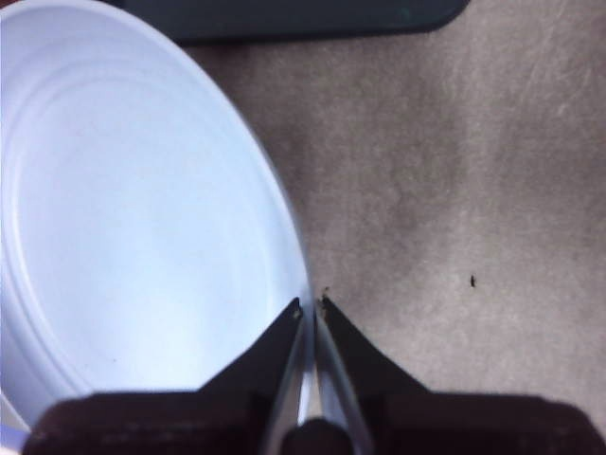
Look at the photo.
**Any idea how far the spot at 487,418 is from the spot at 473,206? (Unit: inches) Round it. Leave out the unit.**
7

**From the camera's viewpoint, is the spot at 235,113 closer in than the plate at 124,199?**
yes

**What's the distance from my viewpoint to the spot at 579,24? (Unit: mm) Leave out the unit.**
195

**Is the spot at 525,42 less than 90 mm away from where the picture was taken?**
no

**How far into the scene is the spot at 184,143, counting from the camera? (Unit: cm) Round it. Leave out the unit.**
16

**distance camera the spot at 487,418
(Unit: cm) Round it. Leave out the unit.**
5

